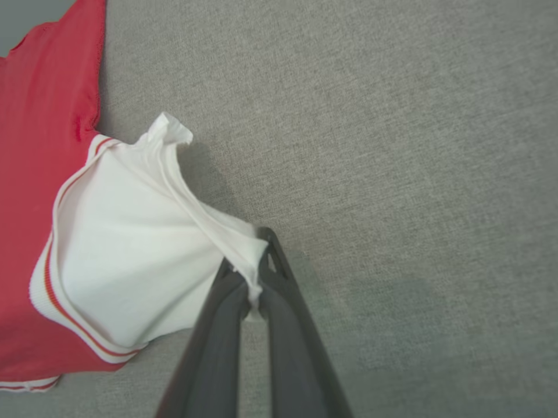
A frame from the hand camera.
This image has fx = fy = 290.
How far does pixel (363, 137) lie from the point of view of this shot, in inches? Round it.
6 in

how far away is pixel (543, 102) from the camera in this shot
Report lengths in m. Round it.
0.14 m

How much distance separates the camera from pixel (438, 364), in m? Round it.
0.13 m

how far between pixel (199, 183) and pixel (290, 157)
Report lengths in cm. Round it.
5 cm

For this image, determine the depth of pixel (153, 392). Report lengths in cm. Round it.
15 cm

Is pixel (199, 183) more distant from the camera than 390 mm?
no

